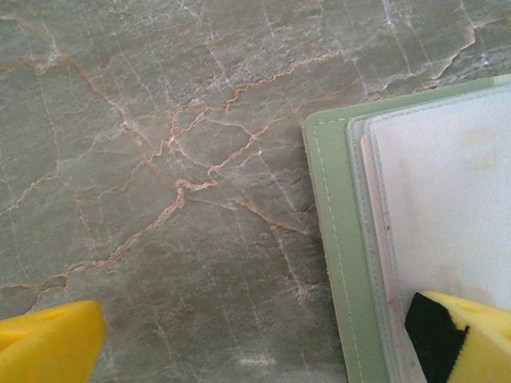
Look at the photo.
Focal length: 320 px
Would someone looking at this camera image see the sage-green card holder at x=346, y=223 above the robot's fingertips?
yes

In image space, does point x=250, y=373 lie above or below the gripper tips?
below

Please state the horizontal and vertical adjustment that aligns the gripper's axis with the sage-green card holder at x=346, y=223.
1.2 in to the right, 0.7 in up

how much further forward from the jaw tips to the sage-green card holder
0.8 in

